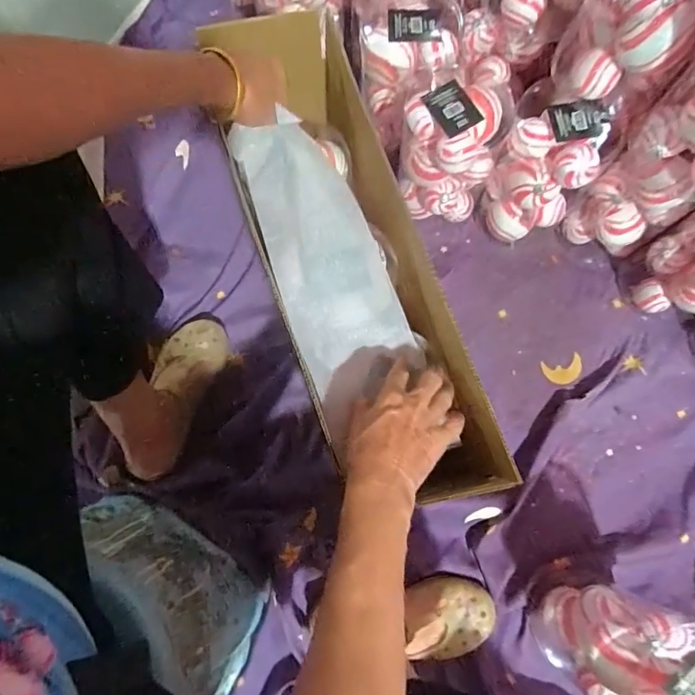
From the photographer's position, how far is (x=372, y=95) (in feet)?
2.124

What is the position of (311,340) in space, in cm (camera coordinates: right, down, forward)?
(-3.6, -0.7, 48.3)

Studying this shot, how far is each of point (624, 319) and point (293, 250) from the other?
1.695 feet

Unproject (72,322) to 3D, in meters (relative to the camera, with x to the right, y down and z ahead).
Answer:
(-0.280, -0.026, 0.486)

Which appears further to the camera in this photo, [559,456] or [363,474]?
[559,456]

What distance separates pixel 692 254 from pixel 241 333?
62.2cm

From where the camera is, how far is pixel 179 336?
2.272ft

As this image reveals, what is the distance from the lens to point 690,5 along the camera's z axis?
433 millimetres

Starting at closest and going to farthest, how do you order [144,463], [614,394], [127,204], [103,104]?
1. [103,104]
2. [144,463]
3. [614,394]
4. [127,204]

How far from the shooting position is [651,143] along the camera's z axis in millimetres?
521

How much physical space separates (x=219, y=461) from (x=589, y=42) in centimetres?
68.6

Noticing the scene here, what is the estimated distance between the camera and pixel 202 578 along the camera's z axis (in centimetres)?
54.1

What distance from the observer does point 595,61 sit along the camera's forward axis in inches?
19.94

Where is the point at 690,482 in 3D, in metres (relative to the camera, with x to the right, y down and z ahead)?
(0.473, 0.186, 0.661)

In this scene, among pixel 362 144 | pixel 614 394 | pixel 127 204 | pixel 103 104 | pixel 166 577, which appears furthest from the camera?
pixel 127 204

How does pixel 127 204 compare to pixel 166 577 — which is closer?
pixel 166 577

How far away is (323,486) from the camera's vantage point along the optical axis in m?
0.647

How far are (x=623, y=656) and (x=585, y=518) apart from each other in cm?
21.3

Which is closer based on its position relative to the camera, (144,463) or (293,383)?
(144,463)

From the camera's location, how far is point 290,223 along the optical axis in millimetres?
518

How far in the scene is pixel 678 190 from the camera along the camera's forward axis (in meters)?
0.546

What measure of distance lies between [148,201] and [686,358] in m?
0.852

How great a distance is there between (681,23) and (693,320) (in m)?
0.413
